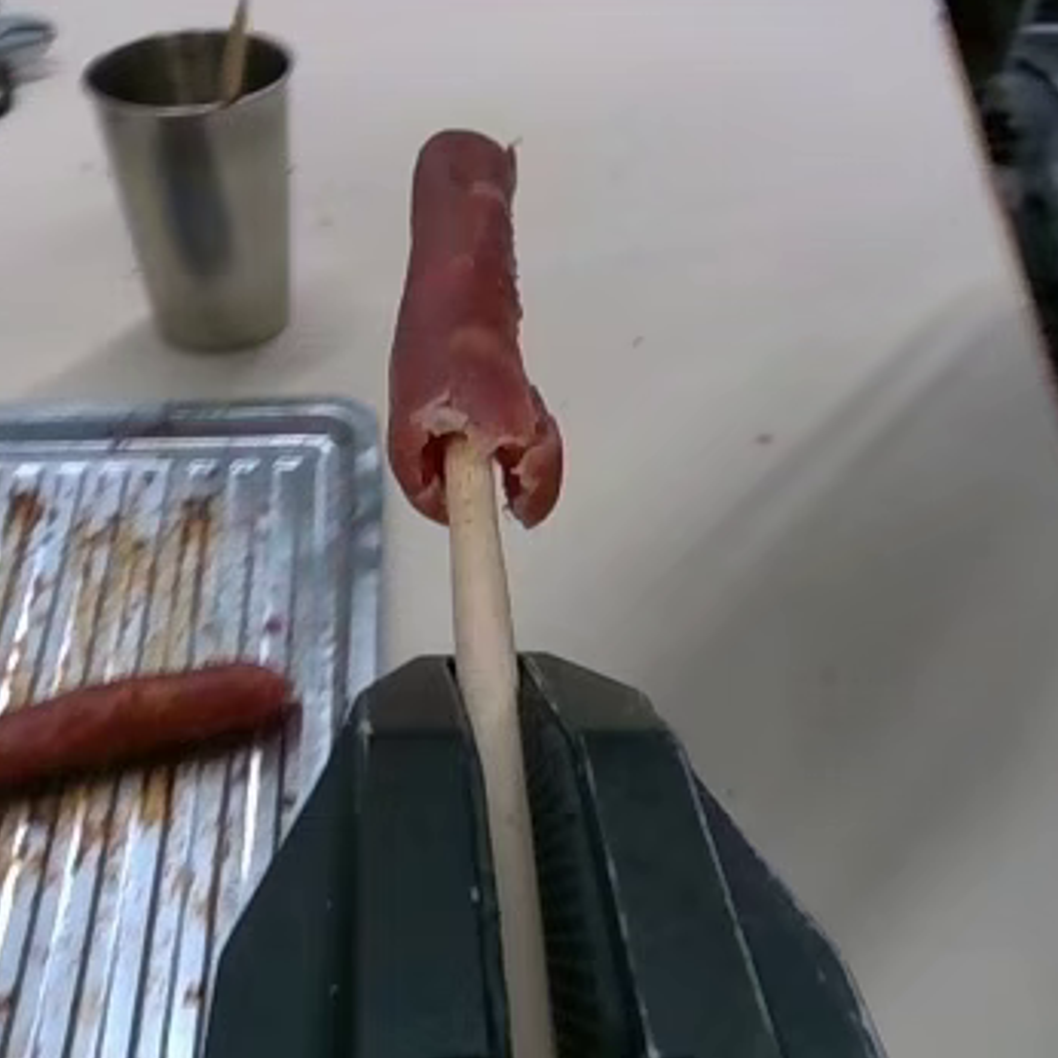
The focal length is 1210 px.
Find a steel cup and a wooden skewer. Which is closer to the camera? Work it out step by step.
Steel cup: pixel (194, 181), depth ≈ 34.3 cm
Wooden skewer: pixel (478, 619), depth ≈ 10.2 cm
Depths: 10.2 < 34.3
Closer to the camera: wooden skewer
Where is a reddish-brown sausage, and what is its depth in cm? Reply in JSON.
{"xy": [466, 304], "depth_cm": 14.0}
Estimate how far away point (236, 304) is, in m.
0.379
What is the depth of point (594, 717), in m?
0.078
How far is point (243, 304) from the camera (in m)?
0.380
